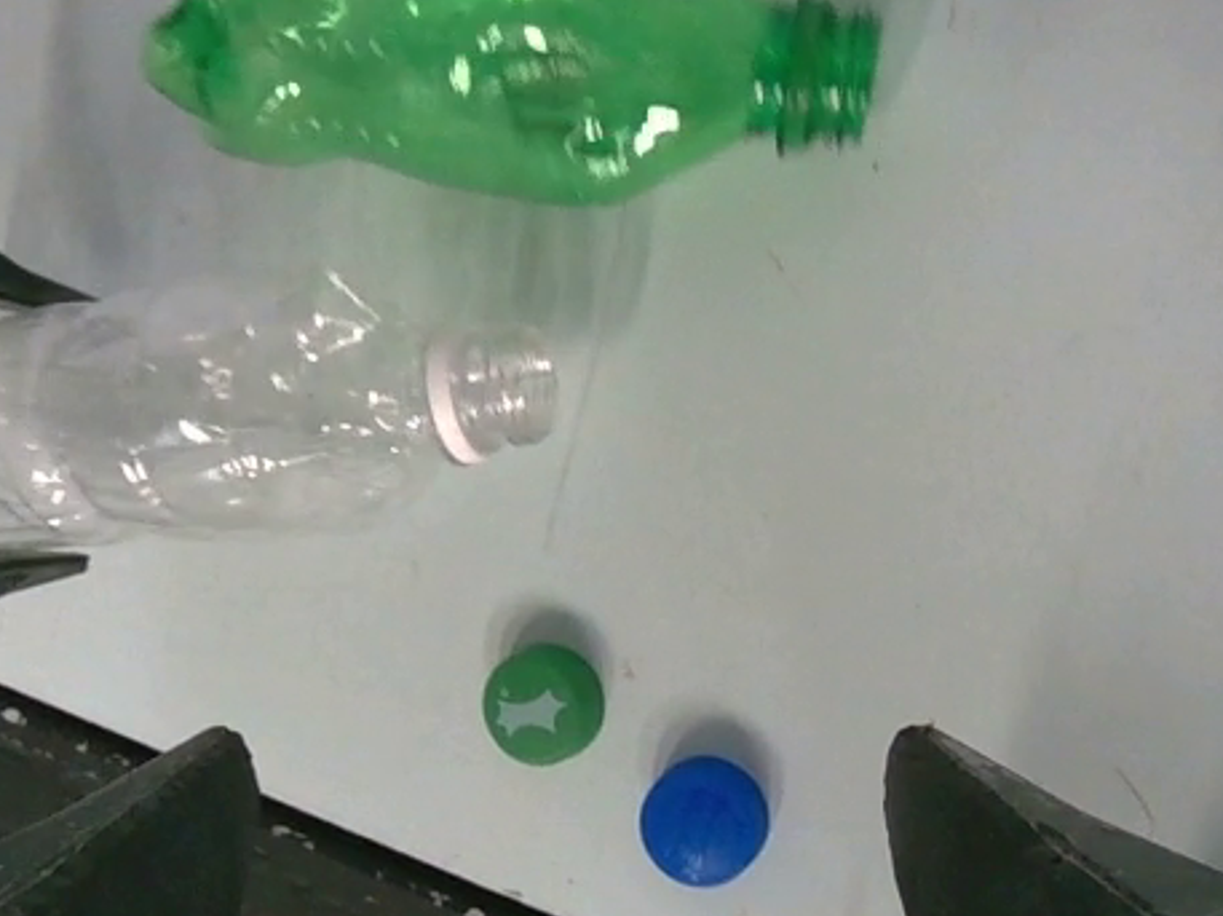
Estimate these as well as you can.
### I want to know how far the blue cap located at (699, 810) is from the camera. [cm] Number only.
27.4

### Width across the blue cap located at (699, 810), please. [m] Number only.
0.031

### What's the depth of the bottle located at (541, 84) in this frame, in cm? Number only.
23.3

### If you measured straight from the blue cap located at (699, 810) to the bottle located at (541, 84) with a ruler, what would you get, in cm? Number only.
16.3

